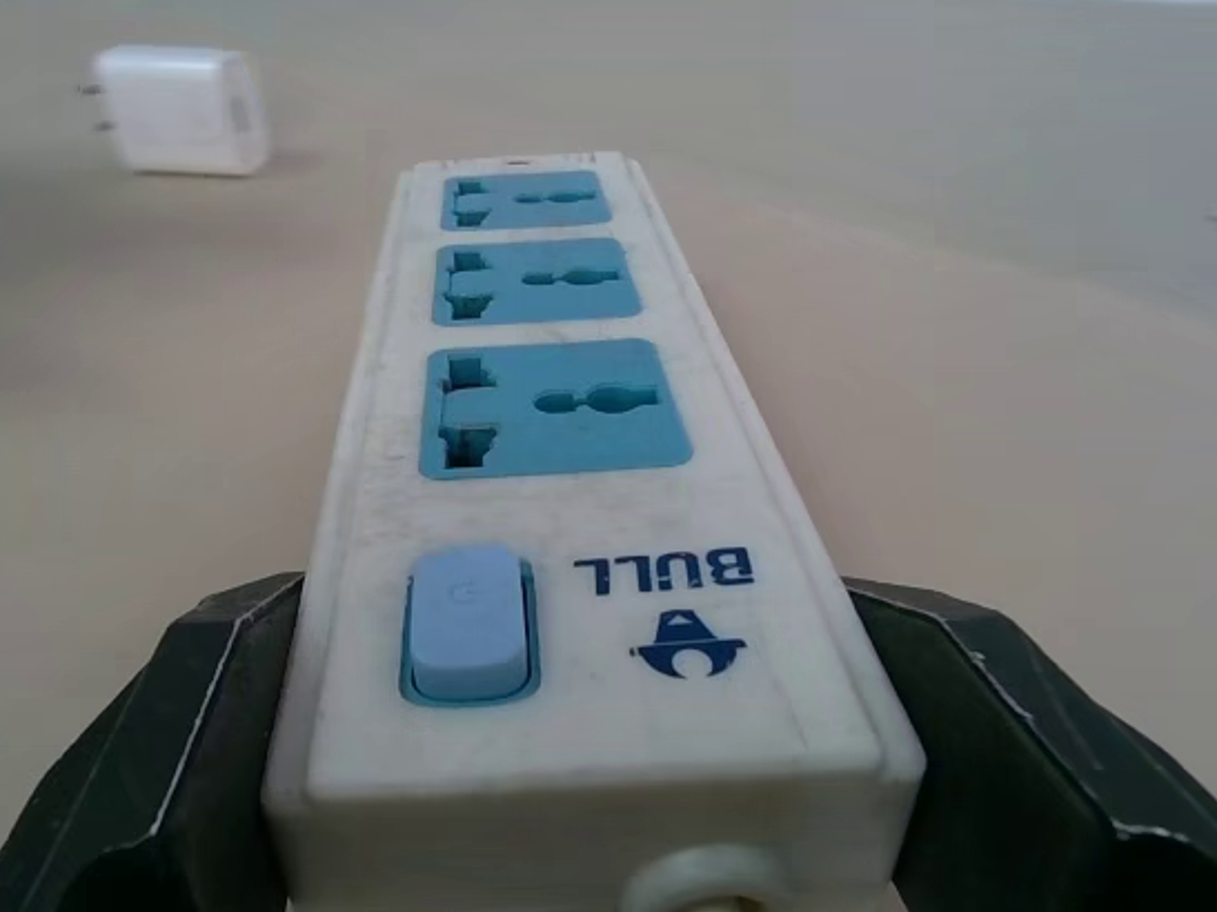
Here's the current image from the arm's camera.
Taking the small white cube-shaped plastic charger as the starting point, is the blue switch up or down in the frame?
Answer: down
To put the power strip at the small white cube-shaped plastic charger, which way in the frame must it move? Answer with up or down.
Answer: up
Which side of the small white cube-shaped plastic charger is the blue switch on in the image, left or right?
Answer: right
